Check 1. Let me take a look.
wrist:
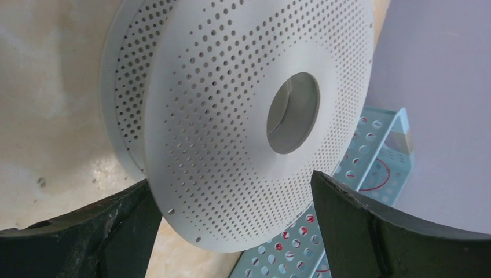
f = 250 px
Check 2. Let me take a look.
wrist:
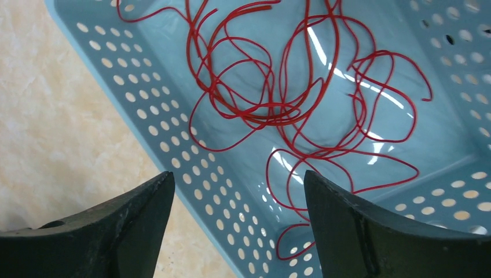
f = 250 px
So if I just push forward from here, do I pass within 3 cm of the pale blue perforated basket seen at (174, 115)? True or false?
false
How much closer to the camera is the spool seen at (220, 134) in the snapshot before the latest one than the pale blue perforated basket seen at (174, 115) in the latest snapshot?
9.8 cm
